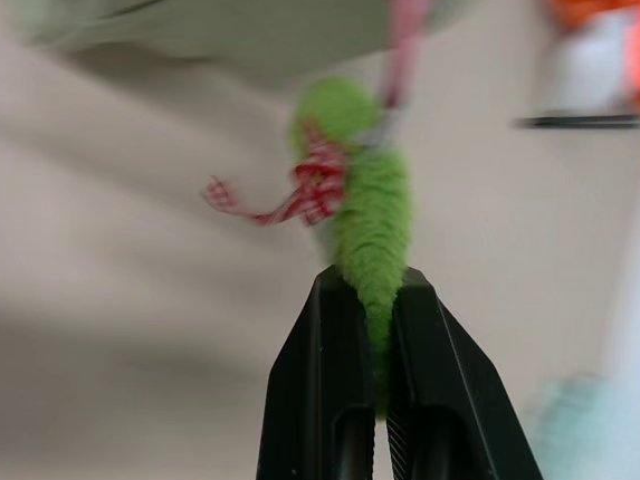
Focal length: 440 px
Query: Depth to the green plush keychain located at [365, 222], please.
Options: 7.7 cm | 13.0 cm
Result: 7.7 cm
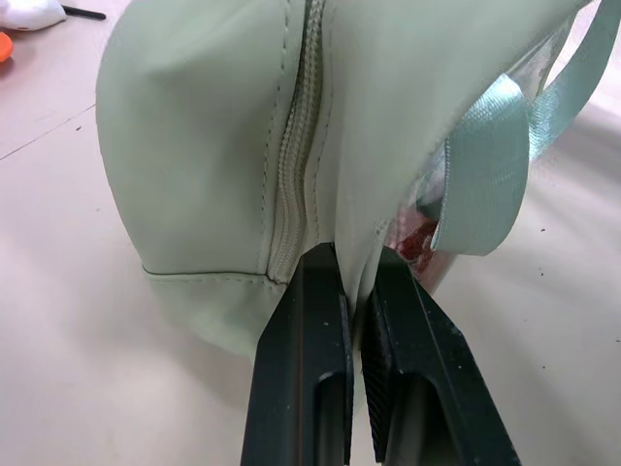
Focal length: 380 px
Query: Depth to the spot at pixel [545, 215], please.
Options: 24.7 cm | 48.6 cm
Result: 24.7 cm
